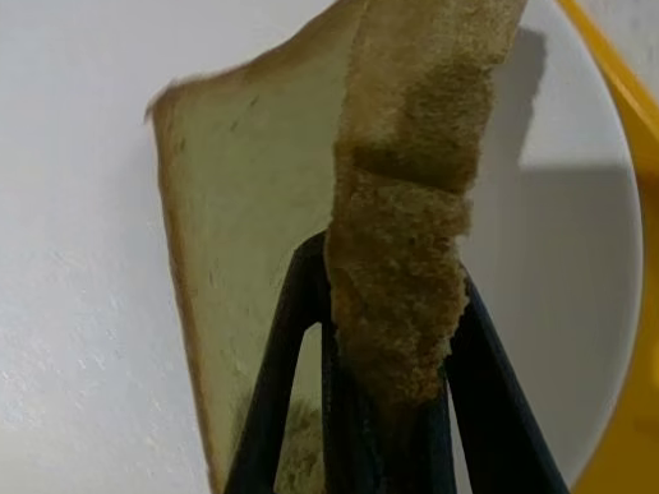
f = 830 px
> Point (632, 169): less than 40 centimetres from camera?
Yes.
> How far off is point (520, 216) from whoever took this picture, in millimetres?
~189 millimetres.
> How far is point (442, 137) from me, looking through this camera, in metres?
~0.073 metres.
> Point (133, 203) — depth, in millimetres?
~199 millimetres.
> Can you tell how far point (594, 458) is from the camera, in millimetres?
~204 millimetres.
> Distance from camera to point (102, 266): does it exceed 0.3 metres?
No.
